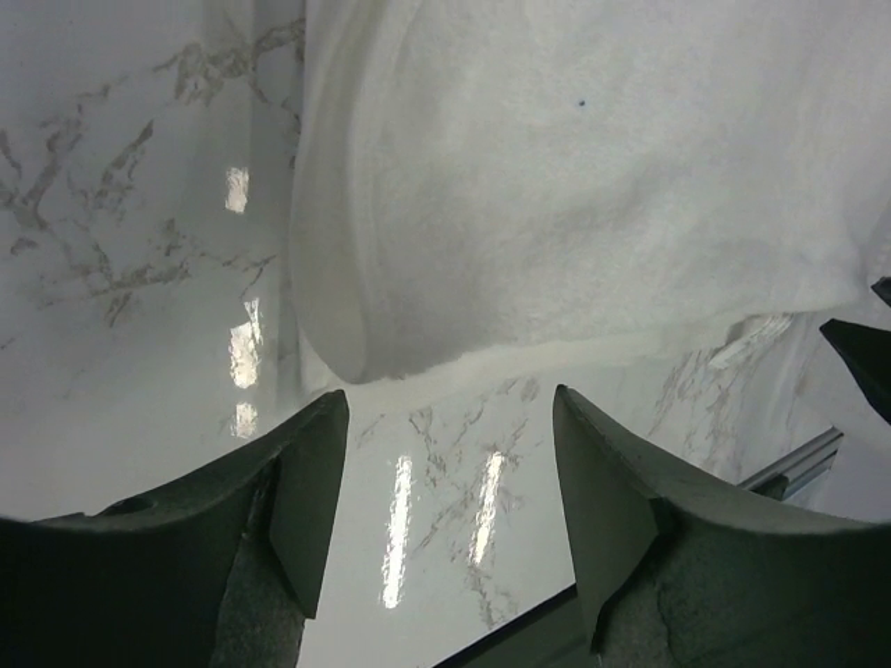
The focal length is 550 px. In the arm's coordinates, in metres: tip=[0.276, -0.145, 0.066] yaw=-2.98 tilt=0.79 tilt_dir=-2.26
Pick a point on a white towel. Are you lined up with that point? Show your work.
White towel: pixel (585, 181)
Where the gripper would land, going straight down: (345, 337)
Error right in the image ≈ 0.086 m
Error up in the image ≈ 0.051 m
Image right, in the arm's axes = (cos(yaw), sin(yaw)) = (cos(-2.98), sin(-2.98)) = (-0.987, -0.161)
Image up, in the arm's axes = (-sin(yaw), cos(yaw)) = (0.161, -0.987)
Move = error right * image right + error up * image up = 0.086 * (-0.987, -0.161) + 0.051 * (0.161, -0.987) = (-0.077, -0.064) m
Goal = tip + move = (0.276, -0.145) + (-0.077, -0.064) = (0.199, -0.209) m
Length of the move = sqrt((-0.077)^2 + (-0.064)^2) = 0.100 m
Lined up (within 0.02 m)? 0.100 >= 0.02, so no
